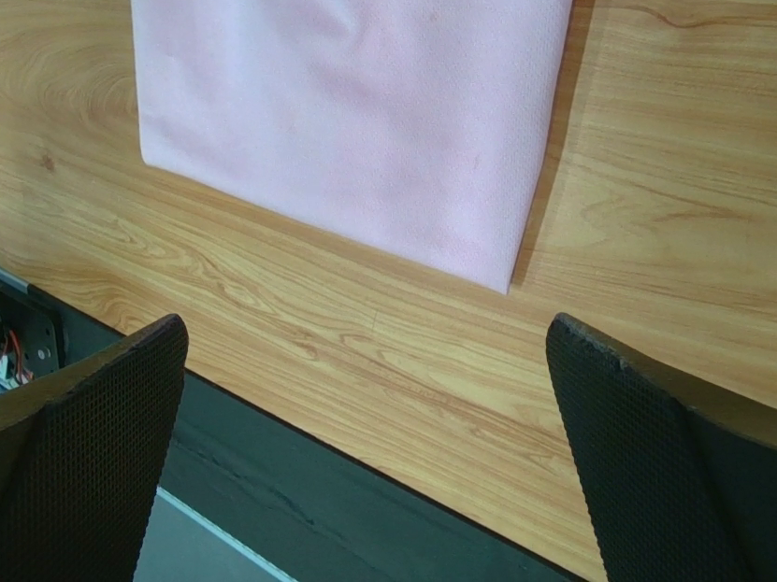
How far laterally do the gripper fingers have to travel to be aligned with the pink cloth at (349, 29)? Use a full sentence.
=> The TCP must translate sideways to align with the pink cloth, by 1 cm to the left.
Project the fingertip-to-pink cloth vector onto the approach axis: how long is it? Use a full sentence.
=> The gripper's remaining advance to be level with the pink cloth is 17 cm.
